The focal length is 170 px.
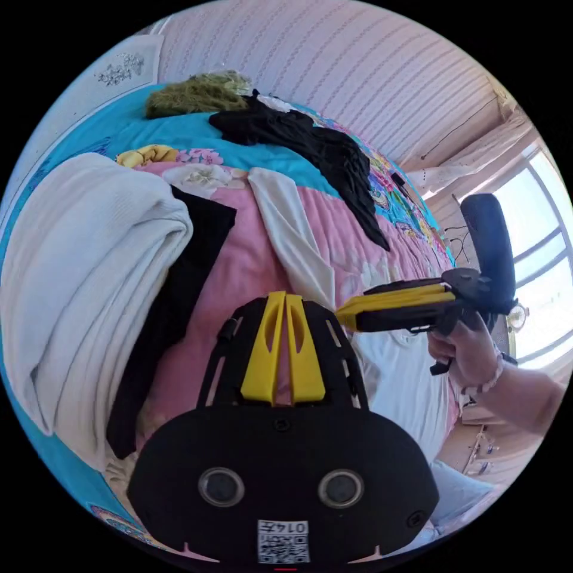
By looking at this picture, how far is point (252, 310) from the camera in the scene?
0.100 meters

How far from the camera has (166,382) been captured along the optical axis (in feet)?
0.448

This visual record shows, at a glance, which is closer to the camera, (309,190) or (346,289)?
(346,289)

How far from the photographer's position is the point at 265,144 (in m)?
0.356

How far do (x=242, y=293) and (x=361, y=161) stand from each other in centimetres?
69.1

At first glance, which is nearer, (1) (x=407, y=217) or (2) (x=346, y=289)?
(2) (x=346, y=289)

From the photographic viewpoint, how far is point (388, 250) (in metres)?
0.404

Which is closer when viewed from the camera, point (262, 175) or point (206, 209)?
point (206, 209)

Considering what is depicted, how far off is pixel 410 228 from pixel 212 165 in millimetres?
785

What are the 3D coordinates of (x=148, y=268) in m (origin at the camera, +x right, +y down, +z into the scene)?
(-0.128, -0.022, 0.121)

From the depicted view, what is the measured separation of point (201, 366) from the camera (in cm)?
15.9

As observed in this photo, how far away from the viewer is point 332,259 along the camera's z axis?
0.290 meters

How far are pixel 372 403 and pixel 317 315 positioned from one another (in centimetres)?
25.3

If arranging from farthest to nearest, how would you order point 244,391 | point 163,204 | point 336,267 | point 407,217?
point 407,217
point 336,267
point 163,204
point 244,391

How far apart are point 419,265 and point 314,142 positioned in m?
0.561

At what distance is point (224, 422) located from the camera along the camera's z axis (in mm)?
45

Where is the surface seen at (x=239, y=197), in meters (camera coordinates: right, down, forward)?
(-0.081, -0.156, 0.242)

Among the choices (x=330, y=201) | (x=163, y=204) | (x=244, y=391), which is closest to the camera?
(x=244, y=391)

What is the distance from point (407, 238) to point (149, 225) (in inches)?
29.39

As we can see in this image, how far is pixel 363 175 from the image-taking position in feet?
1.753

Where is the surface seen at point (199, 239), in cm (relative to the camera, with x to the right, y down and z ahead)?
(-10.1, -6.0, 17.0)

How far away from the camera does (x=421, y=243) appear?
0.614 metres

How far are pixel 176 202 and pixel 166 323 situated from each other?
117 mm
